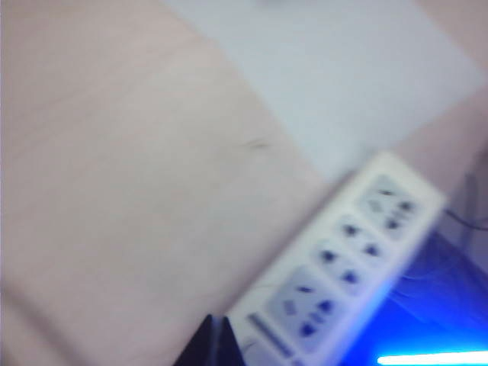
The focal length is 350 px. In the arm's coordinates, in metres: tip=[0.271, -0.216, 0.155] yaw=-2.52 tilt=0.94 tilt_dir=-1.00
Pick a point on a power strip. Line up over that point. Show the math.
Power strip: pixel (306, 309)
Where the gripper would land: (219, 335)
Gap right in the image ≈ 0.048 m
Gap up in the image ≈ 0.014 m
Image right, in the arm's axes = (cos(yaw), sin(yaw)) = (cos(-2.52), sin(-2.52)) = (-0.813, -0.582)
Image up, in the arm's axes = (-sin(yaw), cos(yaw)) = (0.582, -0.813)
Move = gap right * image right + gap up * image up = 0.048 * (-0.813, -0.582) + 0.014 * (0.582, -0.813) = (-0.031, -0.039) m
Target = tip + move = (0.271, -0.216) + (-0.031, -0.039) = (0.240, -0.255) m
Distance to move = sqrt((-0.031)^2 + (-0.039)^2) = 0.050 m
Lined up before the move (within 0.02 m)? 0.050 >= 0.02, so no
